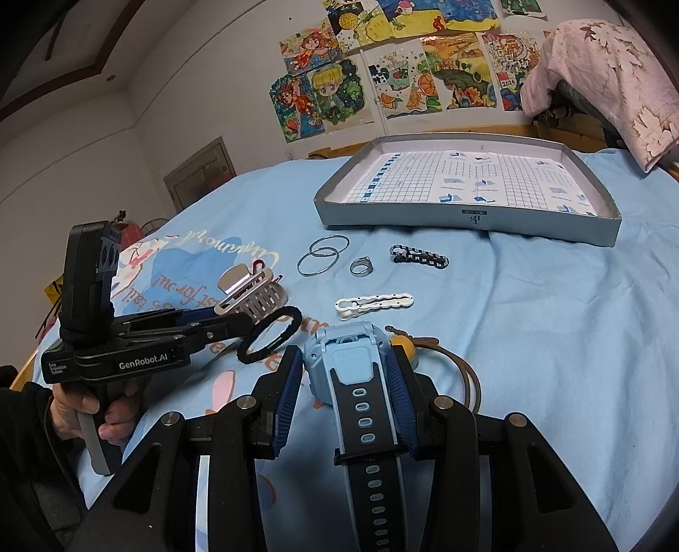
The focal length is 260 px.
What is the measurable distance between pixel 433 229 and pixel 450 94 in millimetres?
1010

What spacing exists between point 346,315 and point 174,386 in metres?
0.144

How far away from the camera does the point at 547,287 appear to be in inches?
5.56

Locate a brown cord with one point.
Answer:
(408, 346)

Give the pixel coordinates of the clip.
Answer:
[255, 297]

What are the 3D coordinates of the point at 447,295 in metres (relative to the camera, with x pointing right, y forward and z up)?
(0.075, 0.176, -0.006)

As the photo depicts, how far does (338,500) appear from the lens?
0.087 meters

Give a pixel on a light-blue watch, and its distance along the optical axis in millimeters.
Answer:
[348,361], 96 millimeters

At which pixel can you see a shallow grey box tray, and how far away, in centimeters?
(425, 217), 23.9 centimeters

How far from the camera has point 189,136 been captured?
1.439 metres

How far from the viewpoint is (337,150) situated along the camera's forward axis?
115.8 cm

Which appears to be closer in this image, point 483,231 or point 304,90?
point 483,231

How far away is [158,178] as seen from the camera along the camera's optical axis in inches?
72.40

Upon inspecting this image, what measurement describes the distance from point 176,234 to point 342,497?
1.559 feet

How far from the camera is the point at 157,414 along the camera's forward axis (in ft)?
0.445

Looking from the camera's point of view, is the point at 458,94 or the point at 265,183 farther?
the point at 458,94

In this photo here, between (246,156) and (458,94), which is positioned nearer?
(458,94)

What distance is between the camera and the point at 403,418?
0.076 m

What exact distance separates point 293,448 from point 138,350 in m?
0.103

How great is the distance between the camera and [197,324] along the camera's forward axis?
15.8 centimetres

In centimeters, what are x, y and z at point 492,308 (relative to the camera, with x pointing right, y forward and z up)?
(9.7, 14.8, -1.3)
